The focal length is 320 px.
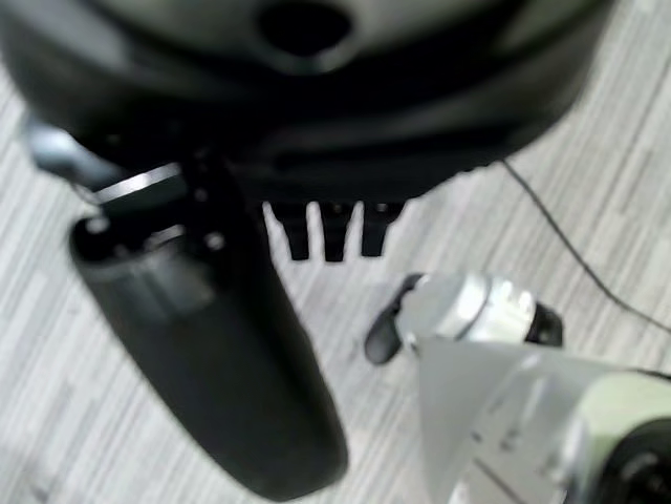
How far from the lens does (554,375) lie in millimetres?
156

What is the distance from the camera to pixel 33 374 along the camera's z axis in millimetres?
681

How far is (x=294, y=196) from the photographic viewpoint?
0.078m

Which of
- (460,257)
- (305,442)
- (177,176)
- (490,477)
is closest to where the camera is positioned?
(177,176)

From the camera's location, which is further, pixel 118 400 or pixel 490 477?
pixel 118 400

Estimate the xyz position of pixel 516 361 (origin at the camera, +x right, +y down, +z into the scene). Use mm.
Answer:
(105, 57, 183)

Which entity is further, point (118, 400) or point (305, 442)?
point (118, 400)

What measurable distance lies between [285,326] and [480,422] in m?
0.154

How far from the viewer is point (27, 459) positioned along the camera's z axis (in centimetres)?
68.7

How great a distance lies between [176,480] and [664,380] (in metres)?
0.804

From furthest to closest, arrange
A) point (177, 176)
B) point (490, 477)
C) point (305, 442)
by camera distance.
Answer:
point (490, 477) → point (305, 442) → point (177, 176)

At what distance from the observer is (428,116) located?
0.193 ft

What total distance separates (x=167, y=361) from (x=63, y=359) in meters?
0.824

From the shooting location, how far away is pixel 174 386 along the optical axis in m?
0.080

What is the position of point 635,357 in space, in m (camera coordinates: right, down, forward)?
(0.592, 0.186, 0.617)

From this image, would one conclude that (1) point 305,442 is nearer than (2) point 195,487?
Yes

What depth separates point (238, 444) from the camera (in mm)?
89

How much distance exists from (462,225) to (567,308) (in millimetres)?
266

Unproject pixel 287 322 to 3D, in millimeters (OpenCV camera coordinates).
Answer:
(-13, 16, 85)

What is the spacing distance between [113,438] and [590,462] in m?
0.836

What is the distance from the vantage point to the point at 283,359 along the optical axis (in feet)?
0.276

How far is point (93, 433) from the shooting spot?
67.0 cm

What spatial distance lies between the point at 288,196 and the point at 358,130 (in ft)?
0.084
